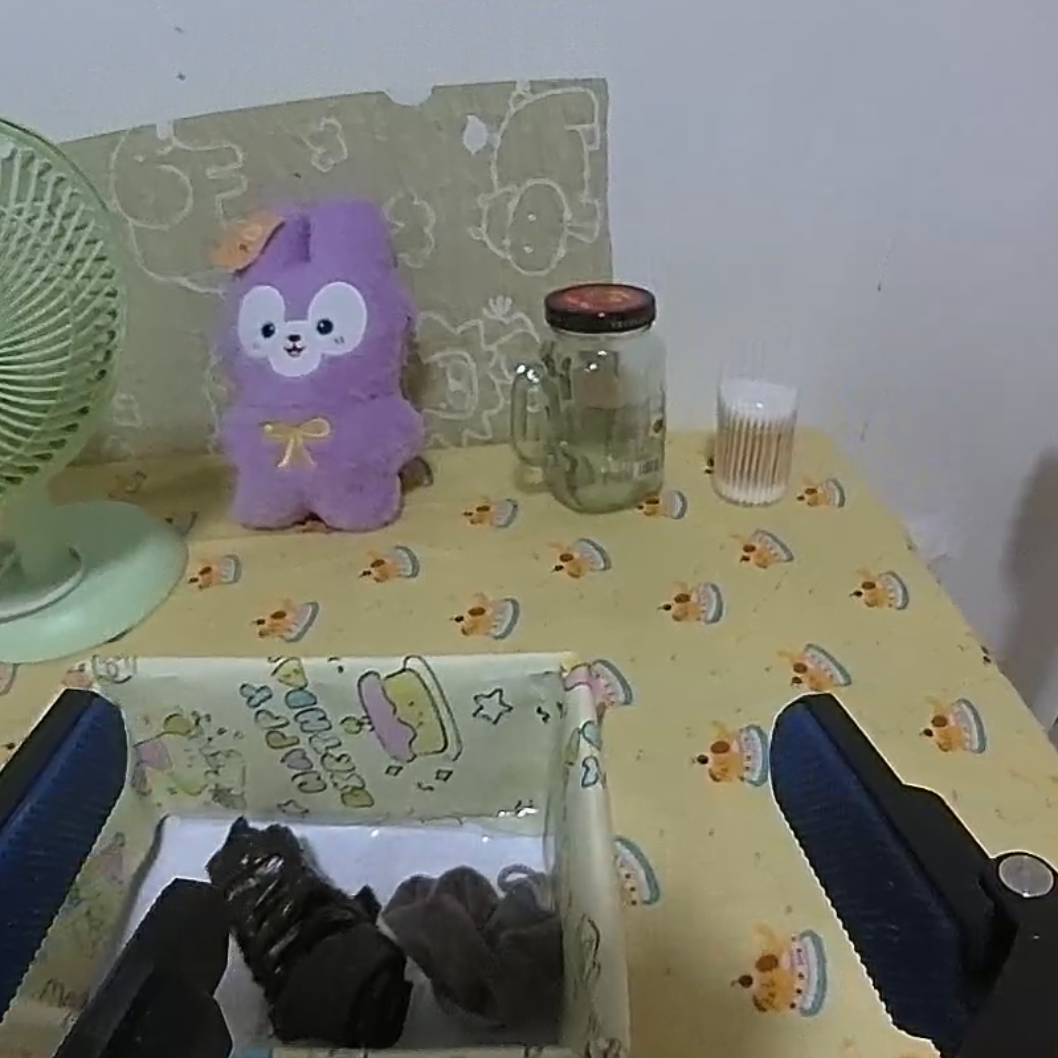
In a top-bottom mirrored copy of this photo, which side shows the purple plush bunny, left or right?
left
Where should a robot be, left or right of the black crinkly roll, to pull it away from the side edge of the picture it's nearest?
right
